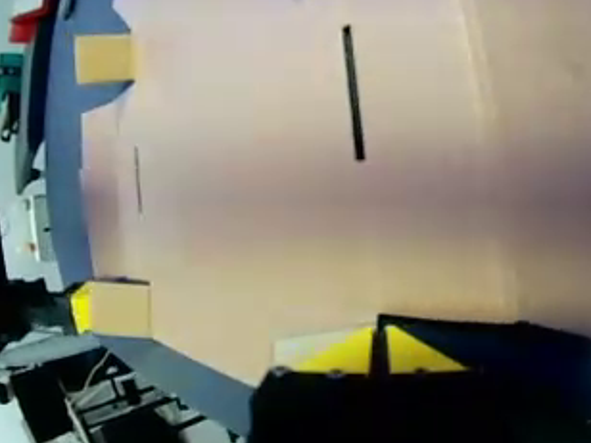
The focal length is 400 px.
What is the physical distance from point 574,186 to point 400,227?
0.167 feet

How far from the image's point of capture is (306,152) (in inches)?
5.44

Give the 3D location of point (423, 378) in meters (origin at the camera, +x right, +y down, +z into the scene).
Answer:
(0.026, 0.035, 0.079)

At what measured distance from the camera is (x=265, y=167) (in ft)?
0.511

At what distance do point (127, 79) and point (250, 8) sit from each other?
0.147 meters

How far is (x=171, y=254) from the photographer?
23.0cm

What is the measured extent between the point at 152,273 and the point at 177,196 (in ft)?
0.230

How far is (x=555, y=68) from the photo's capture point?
74 millimetres

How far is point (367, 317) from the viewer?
126mm

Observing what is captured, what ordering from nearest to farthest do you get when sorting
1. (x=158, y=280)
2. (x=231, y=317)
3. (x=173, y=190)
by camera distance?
1. (x=231, y=317)
2. (x=173, y=190)
3. (x=158, y=280)

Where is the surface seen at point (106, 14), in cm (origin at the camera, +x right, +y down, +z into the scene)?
(-19.9, -19.4, 33.1)

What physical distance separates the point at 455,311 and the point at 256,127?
0.102m

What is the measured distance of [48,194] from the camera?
2.077 feet

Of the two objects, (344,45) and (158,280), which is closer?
(344,45)

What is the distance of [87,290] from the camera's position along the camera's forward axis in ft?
0.824

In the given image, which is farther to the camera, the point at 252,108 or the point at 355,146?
the point at 252,108

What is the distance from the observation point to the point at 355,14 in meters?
0.115

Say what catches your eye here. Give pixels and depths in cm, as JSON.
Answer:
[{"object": "sheet", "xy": [384, 108], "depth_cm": 11.2}]
